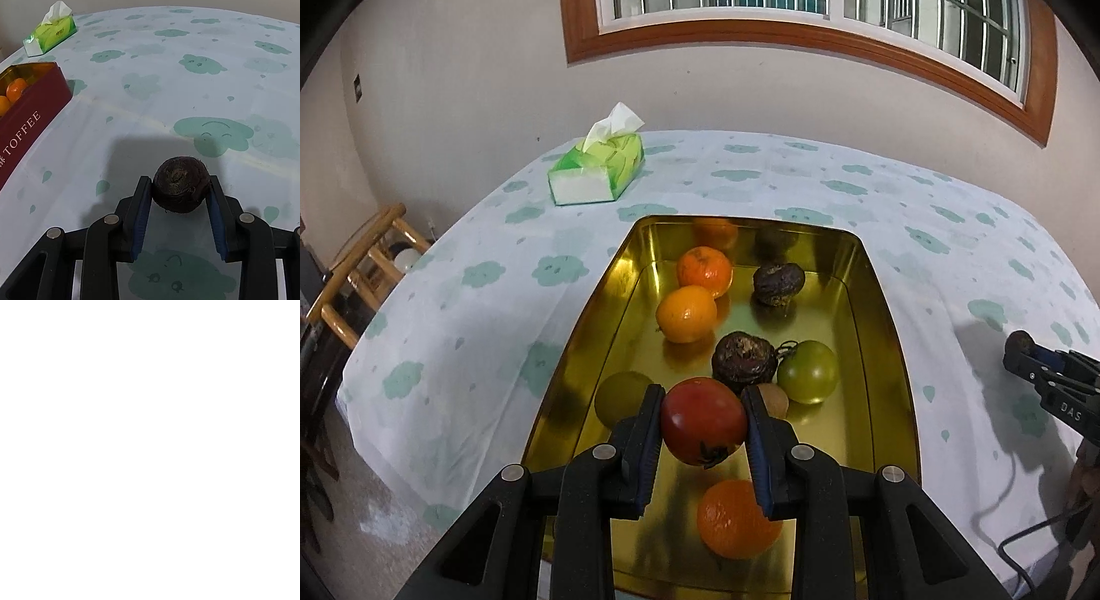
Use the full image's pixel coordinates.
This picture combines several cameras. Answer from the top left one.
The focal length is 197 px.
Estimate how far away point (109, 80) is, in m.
0.24
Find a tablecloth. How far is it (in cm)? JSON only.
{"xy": [243, 93], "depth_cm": 20.4}
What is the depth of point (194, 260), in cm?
10.2
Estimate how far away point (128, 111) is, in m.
0.20
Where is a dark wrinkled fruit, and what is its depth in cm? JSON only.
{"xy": [180, 184], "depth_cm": 10.5}
